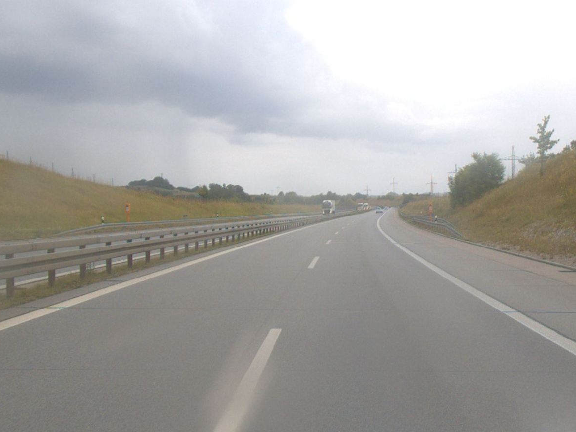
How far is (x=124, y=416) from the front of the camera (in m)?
6.04

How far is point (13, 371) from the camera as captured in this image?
7.92 m

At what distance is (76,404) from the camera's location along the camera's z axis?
21.1 ft

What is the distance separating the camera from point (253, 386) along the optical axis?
23.2 ft

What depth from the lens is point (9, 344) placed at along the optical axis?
9.34m

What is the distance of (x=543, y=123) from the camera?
204ft

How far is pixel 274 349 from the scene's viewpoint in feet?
29.4

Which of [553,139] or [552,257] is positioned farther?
[553,139]

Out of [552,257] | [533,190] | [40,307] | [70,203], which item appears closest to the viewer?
[40,307]

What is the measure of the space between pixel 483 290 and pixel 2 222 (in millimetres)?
46266

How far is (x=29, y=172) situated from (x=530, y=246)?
61.6m

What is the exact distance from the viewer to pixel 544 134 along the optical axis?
62.1 metres

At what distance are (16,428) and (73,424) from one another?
394 millimetres

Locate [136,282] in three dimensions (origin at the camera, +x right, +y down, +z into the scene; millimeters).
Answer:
(-3245, 1377, 17634)

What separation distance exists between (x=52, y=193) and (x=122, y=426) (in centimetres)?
7453

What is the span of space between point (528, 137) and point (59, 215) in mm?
38820

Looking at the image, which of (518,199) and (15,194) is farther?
(15,194)

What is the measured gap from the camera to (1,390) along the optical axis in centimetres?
710

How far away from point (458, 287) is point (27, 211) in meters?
52.0

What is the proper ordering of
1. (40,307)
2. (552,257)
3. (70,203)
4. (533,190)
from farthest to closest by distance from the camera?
(70,203) → (533,190) → (552,257) → (40,307)

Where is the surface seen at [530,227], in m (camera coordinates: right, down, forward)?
(12.00, 0.55, 38.38)

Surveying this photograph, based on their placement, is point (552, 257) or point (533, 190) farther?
point (533, 190)

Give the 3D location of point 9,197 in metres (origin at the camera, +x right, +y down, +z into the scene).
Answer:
(-21.87, -1.41, 65.30)
